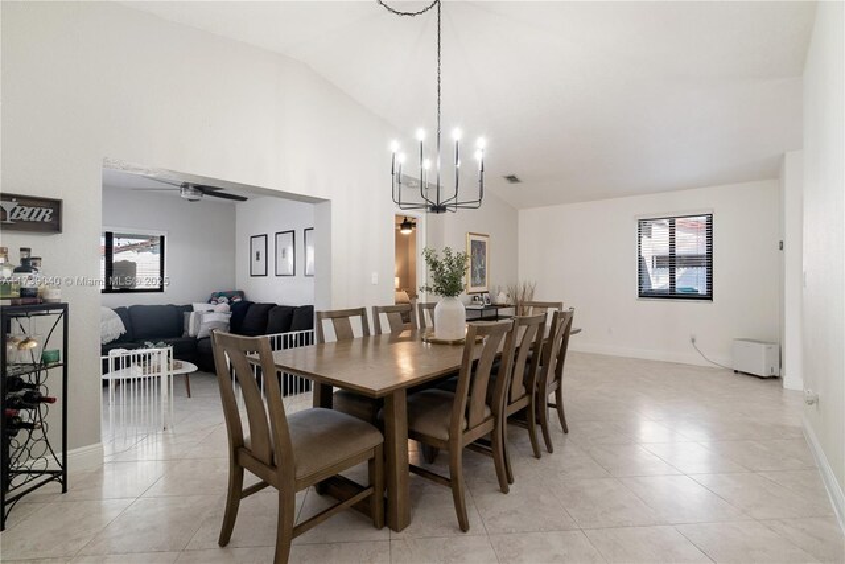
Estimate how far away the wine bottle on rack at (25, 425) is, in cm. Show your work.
Edges: (6, 430), (39, 423)
Actual size ≈ 17.4 cm
Size in the image = √((39 − 6)² + (430 − 423)²) = 34 px
Focal length ≈ 420 px
Depth = focal length × actual size ÷ size in the image = 420 × 17.4 ÷ 34 = 214.9 cm
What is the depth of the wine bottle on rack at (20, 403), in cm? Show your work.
Edges: (4, 404), (37, 402)
Actual size ≈ 17.2 cm
Size in the image = √((37 − 4)² + (404 − 402)²) = 33 px
Depth = focal length × actual size ÷ size in the image = 420 × 17.2 ÷ 33 = 218.9 cm
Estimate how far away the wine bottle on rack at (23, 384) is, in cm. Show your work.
Edges: (5, 386), (36, 386)
Actual size ≈ 16.0 cm
Size in the image = 36 − 5 = 31 px
Depth = focal length × actual size ÷ size in the image = 420 × 16.0 ÷ 31 = 216.8 cm
